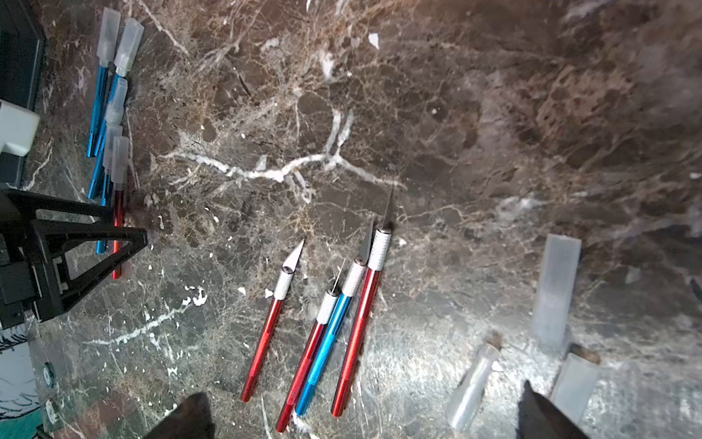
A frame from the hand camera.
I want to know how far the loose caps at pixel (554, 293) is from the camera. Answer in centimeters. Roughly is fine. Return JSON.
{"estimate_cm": 13}
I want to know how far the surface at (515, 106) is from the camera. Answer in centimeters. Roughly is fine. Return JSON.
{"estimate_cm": 14}
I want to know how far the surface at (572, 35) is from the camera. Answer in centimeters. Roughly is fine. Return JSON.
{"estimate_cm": 12}
